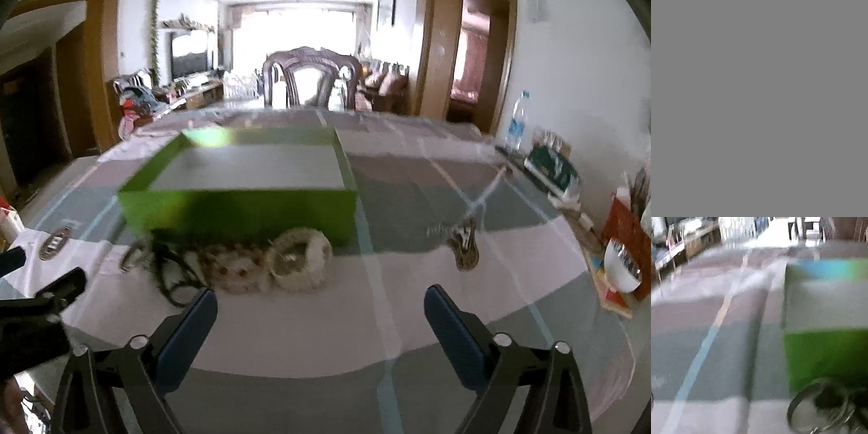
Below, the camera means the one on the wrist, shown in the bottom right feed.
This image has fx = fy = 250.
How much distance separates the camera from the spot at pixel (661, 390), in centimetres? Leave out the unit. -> 28.9
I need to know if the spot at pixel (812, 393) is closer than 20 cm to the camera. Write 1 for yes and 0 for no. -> 0
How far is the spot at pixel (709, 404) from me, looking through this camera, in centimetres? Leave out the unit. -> 25.6
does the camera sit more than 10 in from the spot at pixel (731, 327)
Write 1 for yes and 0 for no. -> 1
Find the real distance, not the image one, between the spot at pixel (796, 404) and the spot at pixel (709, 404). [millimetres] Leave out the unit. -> 93
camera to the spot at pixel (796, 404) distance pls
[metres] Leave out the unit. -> 0.237
